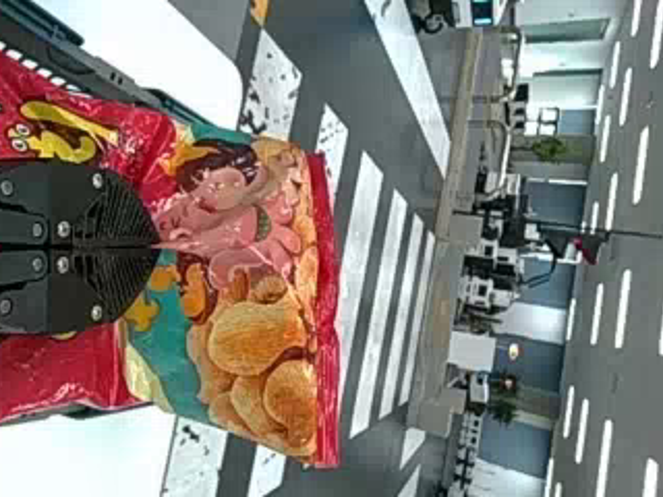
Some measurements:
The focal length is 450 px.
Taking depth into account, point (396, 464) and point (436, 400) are 1.1 metres apart.
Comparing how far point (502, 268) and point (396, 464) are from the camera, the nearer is point (396, 464).
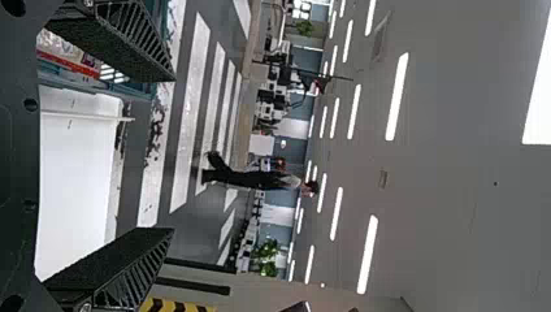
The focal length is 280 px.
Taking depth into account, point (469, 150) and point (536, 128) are 0.6 metres apart.
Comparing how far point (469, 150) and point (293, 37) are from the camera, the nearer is point (469, 150).
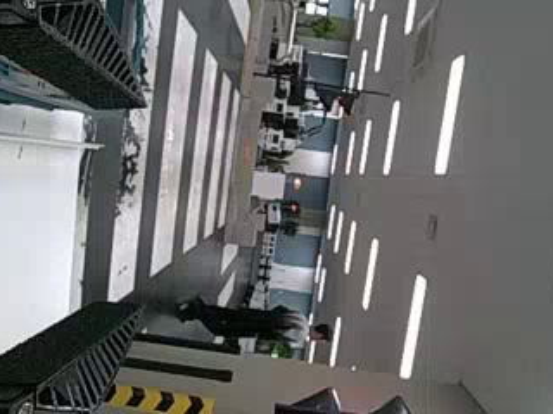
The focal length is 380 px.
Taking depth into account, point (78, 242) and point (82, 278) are 0.2 metres apart.
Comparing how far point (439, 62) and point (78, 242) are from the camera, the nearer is point (78, 242).
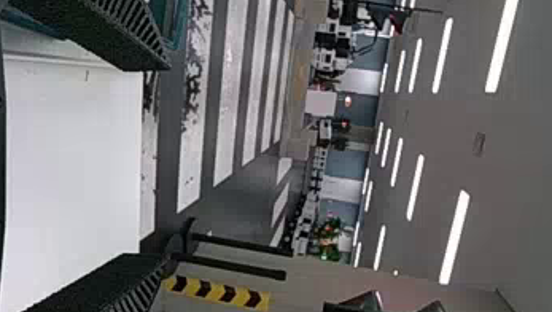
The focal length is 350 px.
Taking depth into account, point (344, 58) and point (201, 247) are 7.7 metres apart.
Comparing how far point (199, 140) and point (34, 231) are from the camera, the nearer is point (34, 231).
